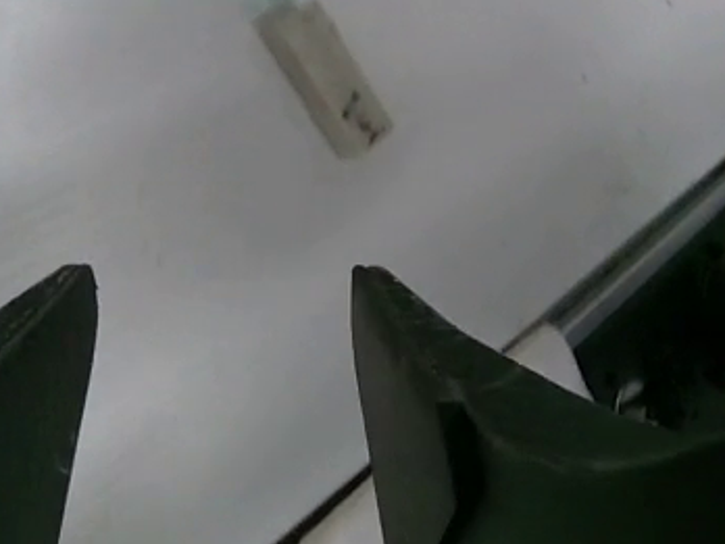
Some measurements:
farther from camera: the spot at pixel <396, 540> than the spot at pixel <326, 34>? True or false?

False

Where along the depth axis is the spot at pixel <715, 213>, counting from the camera, in cm?

42 cm

For this image, is the spot at pixel <134, 113> less than 13 cm away from the camera? True or false?

False

Where along the depth axis is the spot at pixel <380, 224>, counting from the camera, in cm?

30 cm

Please verify whether the lens is less than 60 cm from the spot at pixel <336, 434>. True or false?

True

